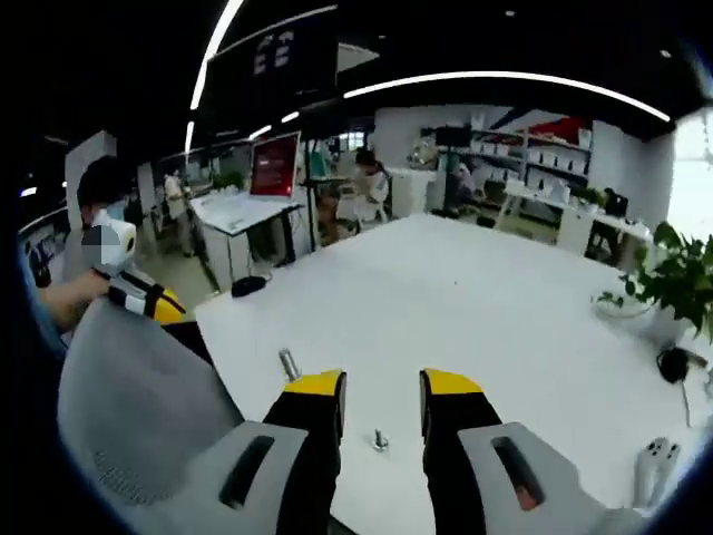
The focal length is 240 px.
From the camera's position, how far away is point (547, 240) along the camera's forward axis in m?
2.902

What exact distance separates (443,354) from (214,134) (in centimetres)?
559.6

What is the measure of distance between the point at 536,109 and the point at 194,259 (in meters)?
7.436

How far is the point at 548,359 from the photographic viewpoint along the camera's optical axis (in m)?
0.349

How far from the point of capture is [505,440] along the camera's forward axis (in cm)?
5.0

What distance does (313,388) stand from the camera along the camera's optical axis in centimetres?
8.6

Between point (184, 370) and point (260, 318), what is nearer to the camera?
point (184, 370)

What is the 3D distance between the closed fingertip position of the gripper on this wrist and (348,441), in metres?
0.236

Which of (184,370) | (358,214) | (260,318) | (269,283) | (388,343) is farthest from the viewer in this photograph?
(358,214)

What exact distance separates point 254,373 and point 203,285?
280.0 cm

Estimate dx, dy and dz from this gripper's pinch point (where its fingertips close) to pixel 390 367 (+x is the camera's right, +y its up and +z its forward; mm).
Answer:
(22, -118, 263)

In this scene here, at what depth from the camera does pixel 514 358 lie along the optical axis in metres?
0.373

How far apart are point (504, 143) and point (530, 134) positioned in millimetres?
708

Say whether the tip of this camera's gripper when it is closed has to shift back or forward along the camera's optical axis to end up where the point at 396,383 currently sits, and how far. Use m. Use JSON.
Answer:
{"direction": "forward", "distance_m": 0.229}

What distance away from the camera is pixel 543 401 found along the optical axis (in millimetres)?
271

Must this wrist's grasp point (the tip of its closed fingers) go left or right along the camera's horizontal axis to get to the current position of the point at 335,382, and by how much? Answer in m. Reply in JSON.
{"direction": "left", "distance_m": 0.026}

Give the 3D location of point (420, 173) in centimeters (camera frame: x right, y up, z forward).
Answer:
(81.3, 158.4, 363.2)

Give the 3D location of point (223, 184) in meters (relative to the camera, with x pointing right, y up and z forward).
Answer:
(-2.671, 1.524, 3.452)

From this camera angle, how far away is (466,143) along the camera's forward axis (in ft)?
11.109

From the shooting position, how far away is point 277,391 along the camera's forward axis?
0.341 metres

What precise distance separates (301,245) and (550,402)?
2.408 meters

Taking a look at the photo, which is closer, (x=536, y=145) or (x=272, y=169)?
(x=272, y=169)

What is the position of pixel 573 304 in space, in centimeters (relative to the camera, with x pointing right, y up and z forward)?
(57.7, -10.3, 48.6)

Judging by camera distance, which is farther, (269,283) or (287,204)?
(287,204)

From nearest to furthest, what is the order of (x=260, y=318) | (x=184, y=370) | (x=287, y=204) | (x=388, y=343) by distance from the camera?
(x=184, y=370)
(x=388, y=343)
(x=260, y=318)
(x=287, y=204)

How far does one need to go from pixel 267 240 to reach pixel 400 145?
154.04 inches

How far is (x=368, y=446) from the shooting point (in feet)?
0.846
